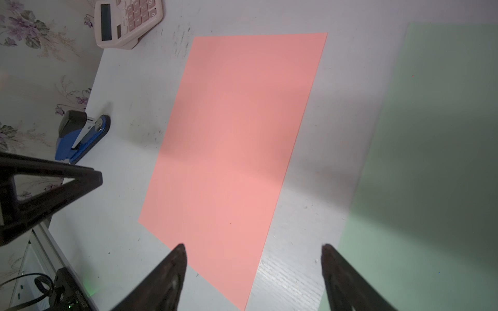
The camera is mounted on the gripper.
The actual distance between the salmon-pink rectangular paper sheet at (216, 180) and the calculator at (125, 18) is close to 38.0 cm.
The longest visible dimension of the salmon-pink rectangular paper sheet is 29.8 cm.
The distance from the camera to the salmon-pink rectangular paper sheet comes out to 23.0 cm.
